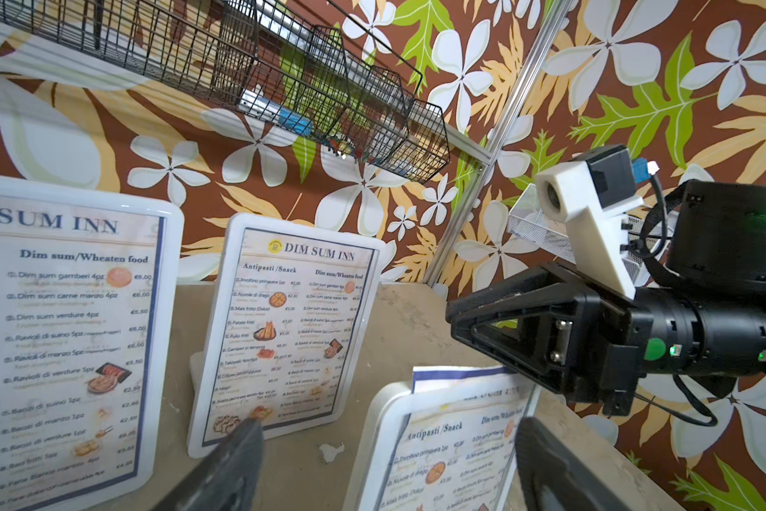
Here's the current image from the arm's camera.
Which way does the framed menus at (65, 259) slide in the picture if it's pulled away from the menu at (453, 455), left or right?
Left.
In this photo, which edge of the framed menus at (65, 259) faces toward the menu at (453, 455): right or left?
Right.
